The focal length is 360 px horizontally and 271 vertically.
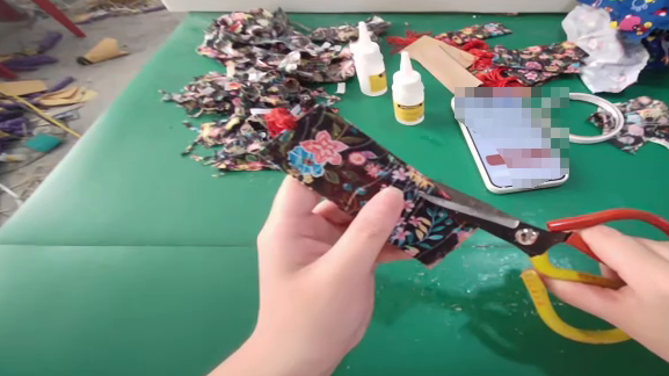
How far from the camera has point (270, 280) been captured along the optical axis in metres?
0.169

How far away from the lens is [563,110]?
330 millimetres

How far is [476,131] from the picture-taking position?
32.9cm

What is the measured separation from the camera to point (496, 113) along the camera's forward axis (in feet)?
1.120

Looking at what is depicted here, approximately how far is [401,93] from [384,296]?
0.223 m

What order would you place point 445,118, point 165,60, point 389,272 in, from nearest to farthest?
point 389,272 → point 445,118 → point 165,60

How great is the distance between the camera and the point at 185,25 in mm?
537

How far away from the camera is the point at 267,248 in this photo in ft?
0.565

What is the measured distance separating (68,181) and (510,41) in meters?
0.507

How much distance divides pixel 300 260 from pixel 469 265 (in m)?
0.154

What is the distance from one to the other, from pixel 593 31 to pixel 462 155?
0.272 meters

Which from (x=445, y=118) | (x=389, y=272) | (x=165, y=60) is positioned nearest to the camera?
(x=389, y=272)

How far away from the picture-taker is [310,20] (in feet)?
1.691

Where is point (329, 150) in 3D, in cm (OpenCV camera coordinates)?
(-0.1, -2.3, 16.7)

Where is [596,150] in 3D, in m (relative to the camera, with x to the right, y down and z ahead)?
(0.252, -0.048, 0.299)

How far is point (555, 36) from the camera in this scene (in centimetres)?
40.8

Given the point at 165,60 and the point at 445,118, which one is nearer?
the point at 445,118

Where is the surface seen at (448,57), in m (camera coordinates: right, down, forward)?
(0.134, -0.206, 0.404)

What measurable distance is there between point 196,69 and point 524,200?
41.6cm

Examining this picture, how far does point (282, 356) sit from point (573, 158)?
305 mm

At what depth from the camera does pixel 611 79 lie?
33.4cm

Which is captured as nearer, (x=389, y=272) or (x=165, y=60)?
(x=389, y=272)
